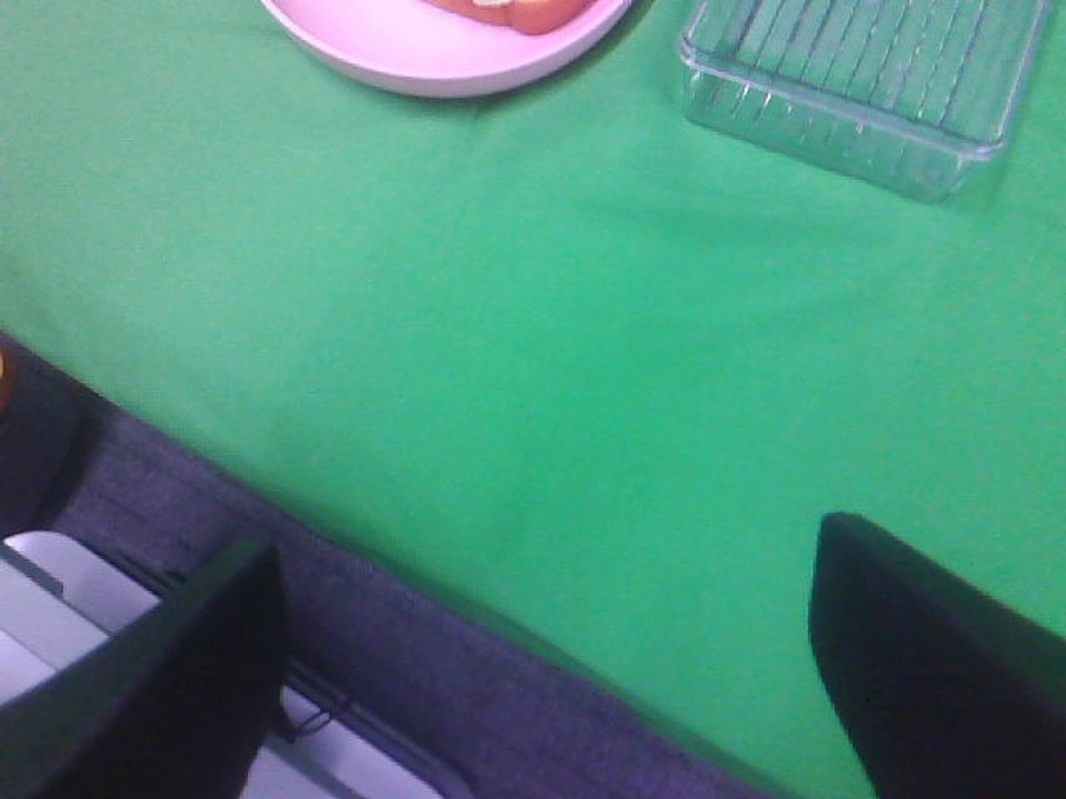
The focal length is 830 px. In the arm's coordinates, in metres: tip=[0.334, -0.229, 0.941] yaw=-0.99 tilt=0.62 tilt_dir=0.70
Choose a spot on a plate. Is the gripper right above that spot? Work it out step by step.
Plate: at (397, 45)
Going straight down, the gripper lands at: (565, 583)
Gap right in the picture ~ -0.081 m
Gap up in the picture ~ 0.253 m
Picture right, in the arm's axes = (cos(yaw), sin(yaw)) = (cos(-0.99), sin(-0.99)) = (0.549, -0.836)
Picture up, in the arm's axes = (-sin(yaw), cos(yaw)) = (0.836, 0.549)
Move = gap right * picture right + gap up * picture up = -0.081 * (0.549, -0.836) + 0.253 * (0.836, 0.549) = (0.167, 0.207) m
Target = tip + move = (0.334, -0.229) + (0.167, 0.207) = (0.501, -0.022) m
Distance to move = sqrt(0.167**2 + 0.207**2) = 0.266 m
Lined up (within 0.02 m)? 0.266 >= 0.02, so no
